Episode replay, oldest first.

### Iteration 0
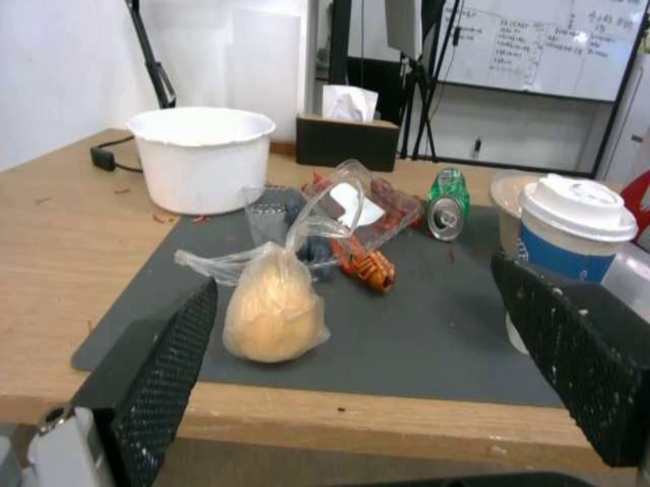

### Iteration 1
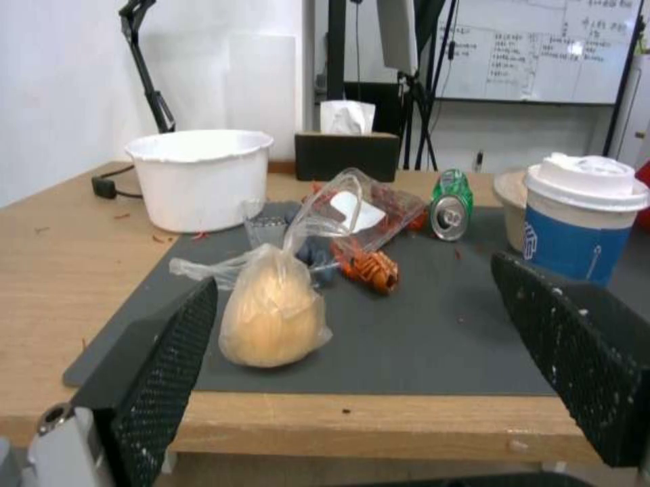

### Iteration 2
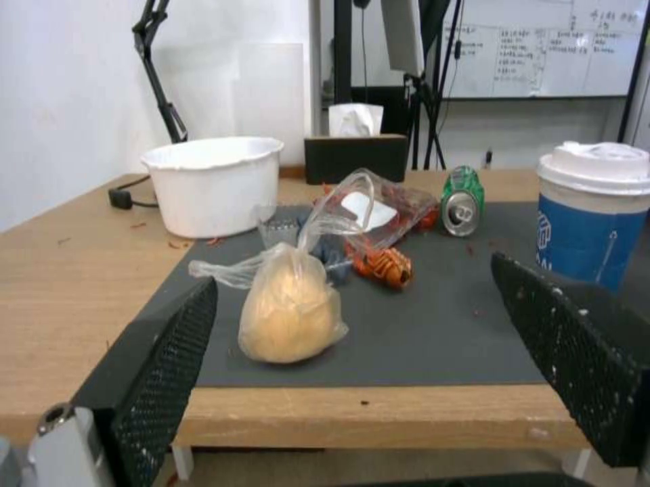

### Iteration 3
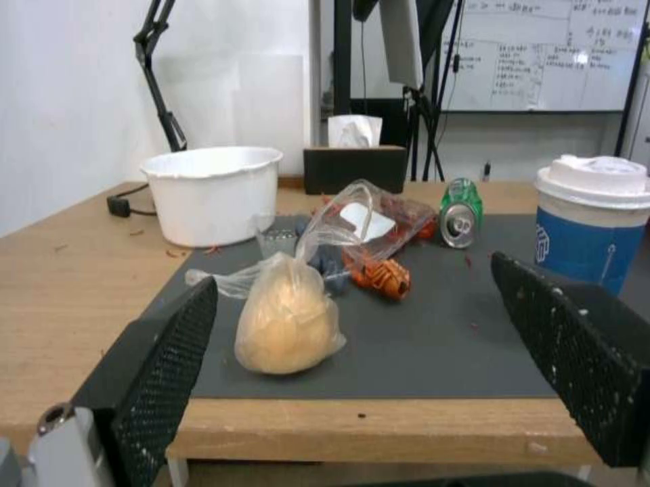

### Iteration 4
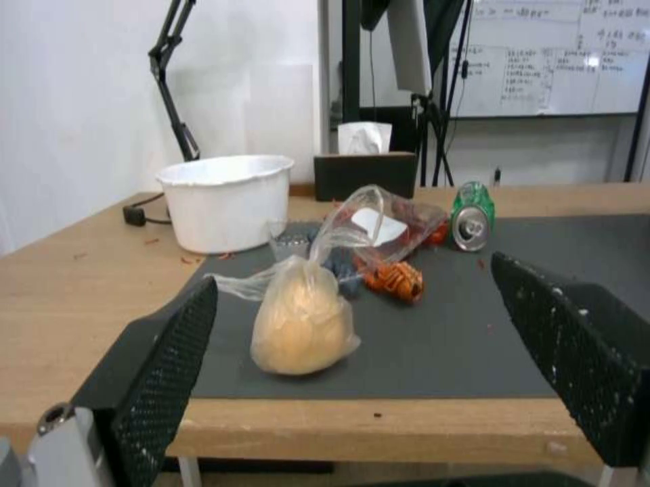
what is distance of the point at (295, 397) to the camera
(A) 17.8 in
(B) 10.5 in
B
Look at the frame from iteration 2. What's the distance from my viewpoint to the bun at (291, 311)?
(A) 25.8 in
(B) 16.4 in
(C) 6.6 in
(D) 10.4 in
D
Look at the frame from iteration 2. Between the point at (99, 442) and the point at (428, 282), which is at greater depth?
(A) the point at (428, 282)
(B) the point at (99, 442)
A
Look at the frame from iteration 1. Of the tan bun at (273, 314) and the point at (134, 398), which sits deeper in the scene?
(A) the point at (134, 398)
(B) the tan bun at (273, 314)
B
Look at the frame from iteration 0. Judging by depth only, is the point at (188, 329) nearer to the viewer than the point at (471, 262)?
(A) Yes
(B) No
A
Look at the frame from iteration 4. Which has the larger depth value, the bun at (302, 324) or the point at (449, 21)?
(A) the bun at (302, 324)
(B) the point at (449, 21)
B
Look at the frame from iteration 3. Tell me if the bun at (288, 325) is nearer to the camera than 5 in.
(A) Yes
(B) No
B
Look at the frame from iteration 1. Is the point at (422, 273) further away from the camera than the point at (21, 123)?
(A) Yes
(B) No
B
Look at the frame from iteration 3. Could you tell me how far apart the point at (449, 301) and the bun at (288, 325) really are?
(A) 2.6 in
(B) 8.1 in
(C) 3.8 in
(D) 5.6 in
B
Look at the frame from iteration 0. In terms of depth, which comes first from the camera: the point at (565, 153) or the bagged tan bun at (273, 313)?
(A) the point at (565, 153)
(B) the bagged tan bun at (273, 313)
B
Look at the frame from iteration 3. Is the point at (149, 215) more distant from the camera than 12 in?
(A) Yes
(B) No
A
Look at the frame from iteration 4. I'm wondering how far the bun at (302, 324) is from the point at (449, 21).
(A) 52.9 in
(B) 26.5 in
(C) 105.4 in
A
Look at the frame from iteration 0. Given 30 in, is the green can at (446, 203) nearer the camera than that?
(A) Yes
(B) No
A
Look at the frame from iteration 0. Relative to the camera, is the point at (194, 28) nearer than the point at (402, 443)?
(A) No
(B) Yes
A
